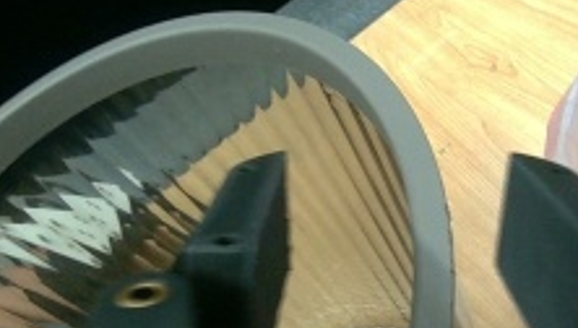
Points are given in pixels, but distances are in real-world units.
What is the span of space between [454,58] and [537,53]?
7.0cm

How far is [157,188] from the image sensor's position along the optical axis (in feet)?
0.737

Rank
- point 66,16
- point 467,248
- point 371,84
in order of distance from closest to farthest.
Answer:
point 371,84
point 467,248
point 66,16

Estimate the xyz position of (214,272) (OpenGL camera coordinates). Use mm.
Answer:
(-9, -14, -73)

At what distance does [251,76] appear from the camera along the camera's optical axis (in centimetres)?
19.4

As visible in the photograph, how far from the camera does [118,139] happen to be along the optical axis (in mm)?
222

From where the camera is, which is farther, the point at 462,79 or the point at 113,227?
the point at 462,79

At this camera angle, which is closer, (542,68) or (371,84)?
(371,84)

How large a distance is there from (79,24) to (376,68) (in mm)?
1109

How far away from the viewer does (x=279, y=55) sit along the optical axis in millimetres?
178

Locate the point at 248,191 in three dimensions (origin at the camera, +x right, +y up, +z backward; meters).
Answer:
(-0.006, -0.004, -0.090)

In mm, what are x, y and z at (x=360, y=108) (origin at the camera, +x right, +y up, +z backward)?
(20, 15, -151)

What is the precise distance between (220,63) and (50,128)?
7.1 centimetres

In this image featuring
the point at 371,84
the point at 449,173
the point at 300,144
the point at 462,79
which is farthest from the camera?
the point at 462,79

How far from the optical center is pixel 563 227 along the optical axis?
7.6 cm

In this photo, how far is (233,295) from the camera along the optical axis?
0.073m

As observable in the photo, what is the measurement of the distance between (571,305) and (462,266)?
31.3 centimetres

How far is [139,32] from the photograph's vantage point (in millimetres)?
207

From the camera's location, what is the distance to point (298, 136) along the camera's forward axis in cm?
19.8

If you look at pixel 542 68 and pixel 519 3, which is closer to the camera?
pixel 542 68

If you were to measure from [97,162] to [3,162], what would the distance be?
32mm

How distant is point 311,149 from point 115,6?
1069 mm

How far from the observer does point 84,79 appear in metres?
0.213
